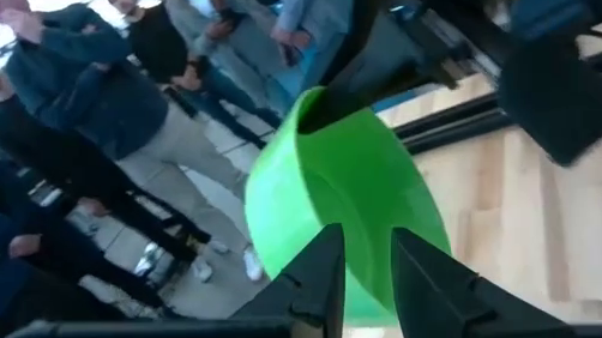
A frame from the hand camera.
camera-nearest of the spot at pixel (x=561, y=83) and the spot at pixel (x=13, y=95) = the spot at pixel (x=561, y=83)
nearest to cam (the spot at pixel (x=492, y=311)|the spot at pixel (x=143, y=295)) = the spot at pixel (x=492, y=311)
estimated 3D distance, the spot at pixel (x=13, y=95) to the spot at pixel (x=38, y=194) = 0.6 m
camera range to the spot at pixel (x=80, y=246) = 2.1 m
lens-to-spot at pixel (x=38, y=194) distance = 2.4 m
